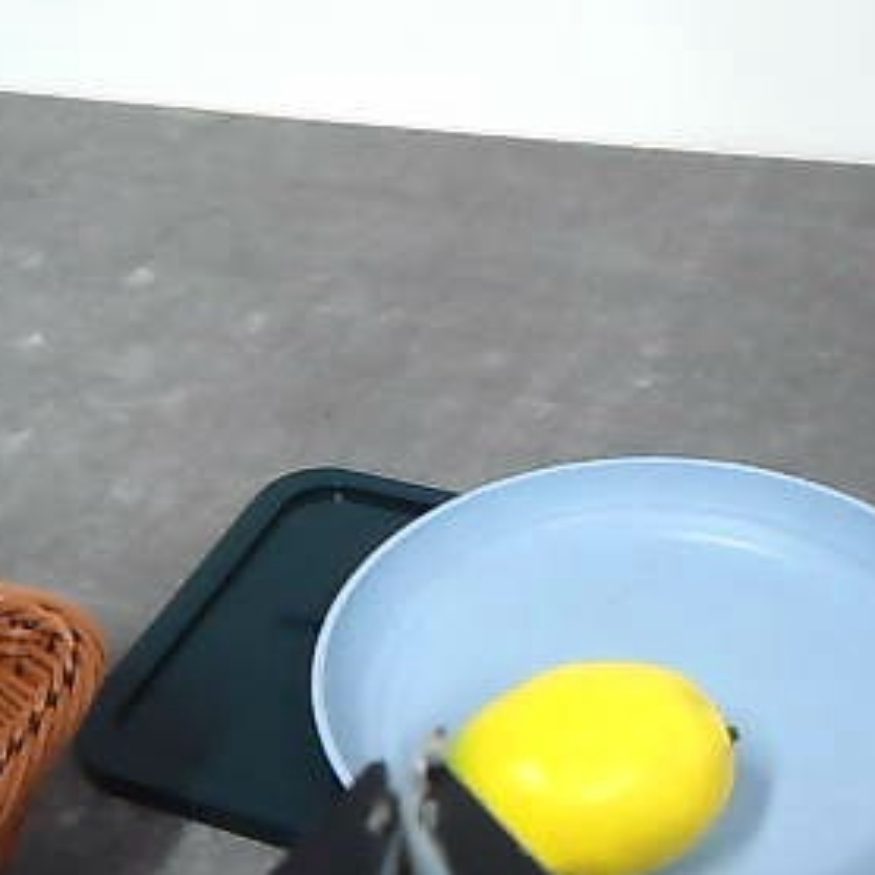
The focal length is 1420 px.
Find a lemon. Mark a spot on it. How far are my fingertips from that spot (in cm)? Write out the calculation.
Where the fingertips would meet: at (417, 865), depth: about 12.3 cm
Lemon: at (596, 769), depth: about 34.0 cm
Forward = object depth - fingertip depth = 34.0 - 12.3 = 21.7 cm
Right of the fingertips: about 4.5 cm
Down from the fingertips: about 2.9 cm
Straight-line distance = sqrt(forward^2 + right^2 + down^2) = sqrt(21.7^2 + 4.5^2 + 2.9^2) = 22.4 cm
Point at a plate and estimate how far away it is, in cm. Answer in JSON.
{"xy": [854, 624], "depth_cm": 43.1}
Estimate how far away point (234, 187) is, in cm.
75.5
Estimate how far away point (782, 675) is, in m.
0.422
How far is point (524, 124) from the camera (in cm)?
77.9
